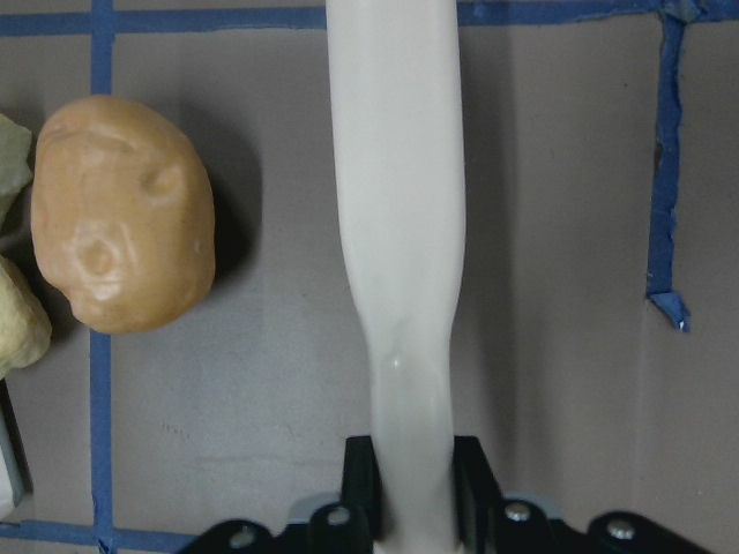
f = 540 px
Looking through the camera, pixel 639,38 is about 21.3 cm away.
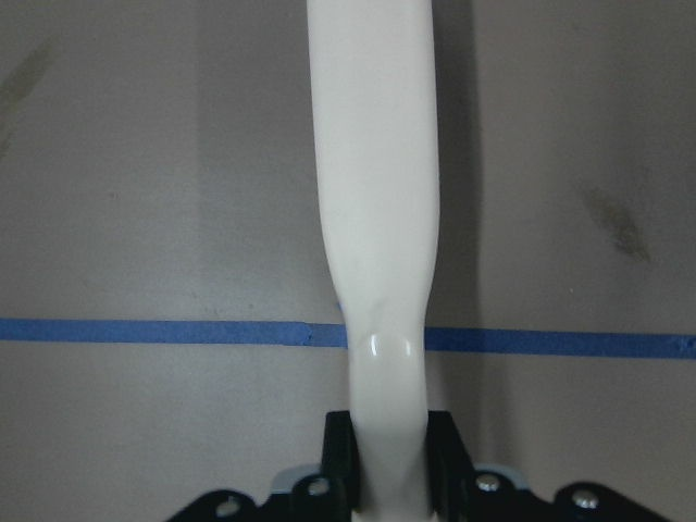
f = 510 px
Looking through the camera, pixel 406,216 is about 14.0 cm away.
